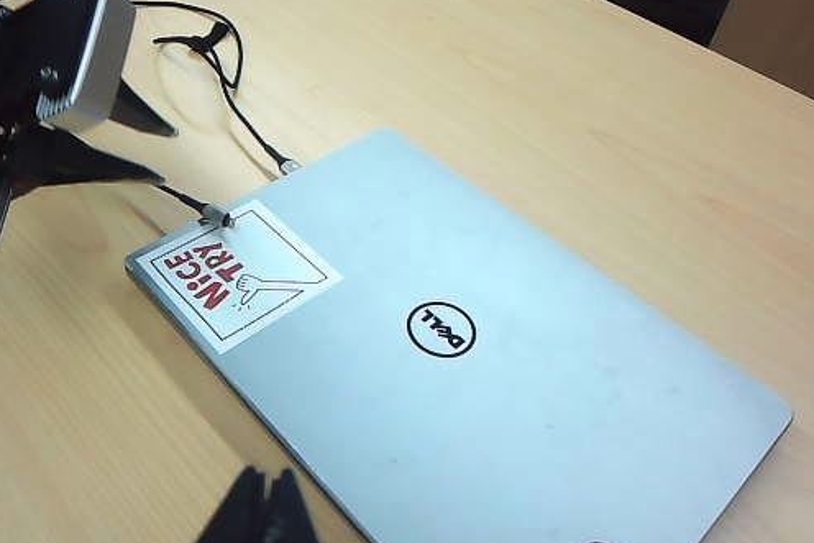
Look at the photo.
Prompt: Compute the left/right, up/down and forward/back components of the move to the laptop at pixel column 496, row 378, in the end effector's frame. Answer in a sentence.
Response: It's 89 mm to the right, 211 mm down and 241 mm forward.

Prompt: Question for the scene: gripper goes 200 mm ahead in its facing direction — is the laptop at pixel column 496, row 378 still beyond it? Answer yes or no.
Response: Yes.

